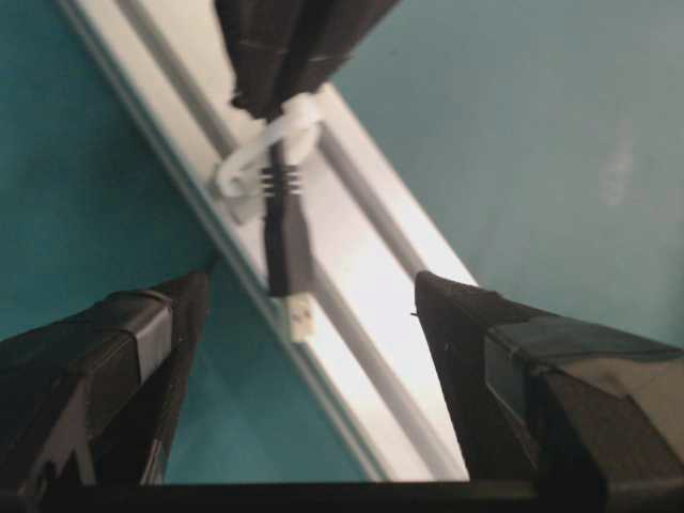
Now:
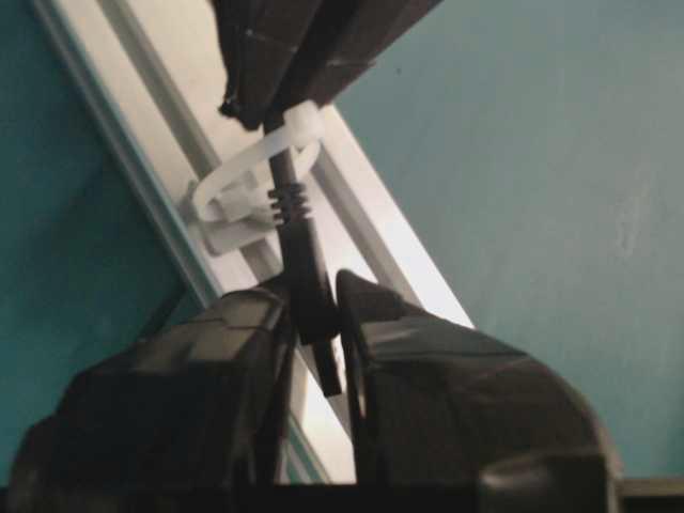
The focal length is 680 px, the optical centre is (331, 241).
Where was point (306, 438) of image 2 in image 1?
[324, 374]
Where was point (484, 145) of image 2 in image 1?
[475, 115]
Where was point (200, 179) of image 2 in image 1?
[222, 160]
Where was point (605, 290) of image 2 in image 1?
[590, 239]
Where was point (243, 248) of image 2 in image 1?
[263, 218]
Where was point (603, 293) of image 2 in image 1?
[588, 242]
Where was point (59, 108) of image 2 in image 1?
[96, 106]
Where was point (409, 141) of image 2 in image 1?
[407, 115]
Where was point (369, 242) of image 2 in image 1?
[371, 207]
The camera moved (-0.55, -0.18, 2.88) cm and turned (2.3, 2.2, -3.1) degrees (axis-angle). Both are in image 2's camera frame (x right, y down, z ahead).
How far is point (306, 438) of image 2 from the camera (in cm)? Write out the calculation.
Same point in image 1: (324, 374)
Lens distortion: small
Without the rotation = (324, 374) rotated by (-2.3, -2.2, 3.1) degrees = (290, 401)
Shift in y = 401 - 438 = -37 px
Pixels from centre = 401 - 241 = 160 px
Depth = (focal length * move down - pixels from centre * move ahead) / shift = (680 * (-0.18) - 160 * 2.88) / (-37) = (-122.4 - 460.8) / (-37) = -583.2 / (-37) = 15.8 cm
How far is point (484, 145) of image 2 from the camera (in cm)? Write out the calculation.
Same point in image 1: (475, 115)
Lens distortion: small
Without the rotation = (475, 115) rotated by (-2.3, -2.2, 3.1) degrees = (453, 151)
Shift in x = 453 - 484 = -31 px
Pixels from centre = 453 - 331 = 122 px
Depth = (focal length * move right - pixels from centre * move ahead) / shift = (680 * (-0.55) - 122 * 2.88) / (-31) = (-374 - 351.36) / (-31) = -725.36 / (-31) = 23.4 cm
